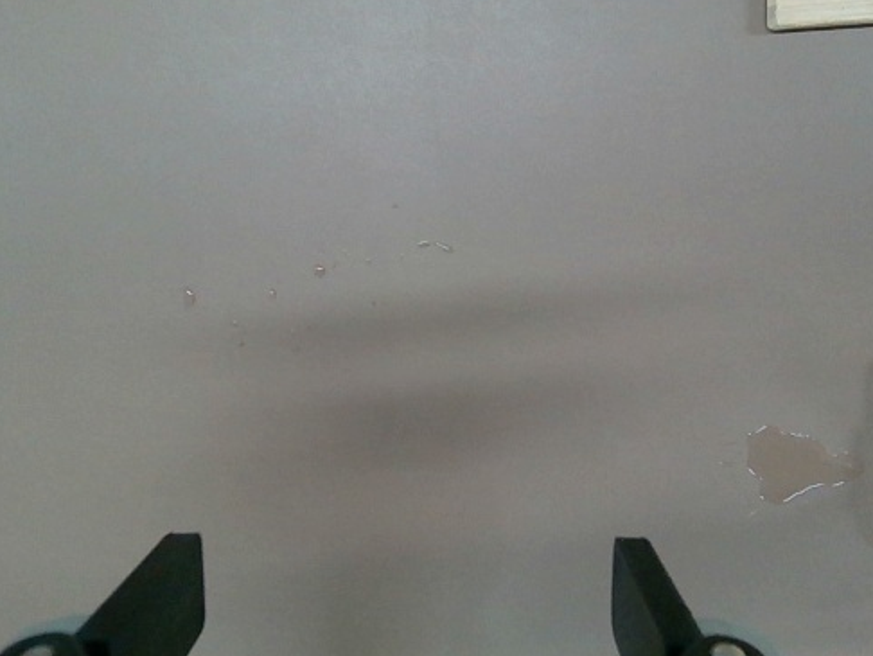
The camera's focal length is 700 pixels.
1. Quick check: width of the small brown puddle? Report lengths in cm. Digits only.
6.9
